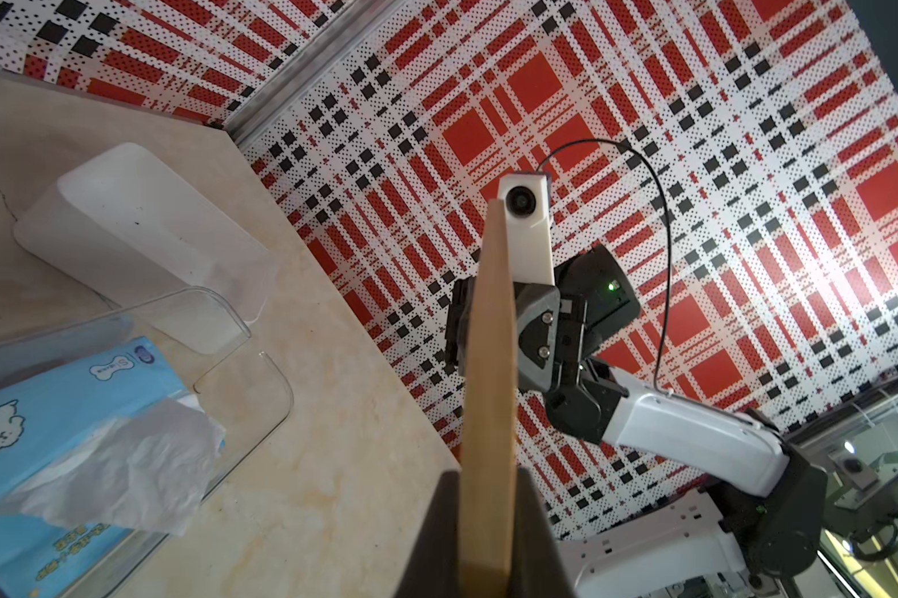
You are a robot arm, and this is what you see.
Prompt: Which way and how far, on each of its three axes, should the hand travel to reach the tissue box at (55, 554)?
Response: 209 mm to the left, 112 mm down and 49 mm forward.

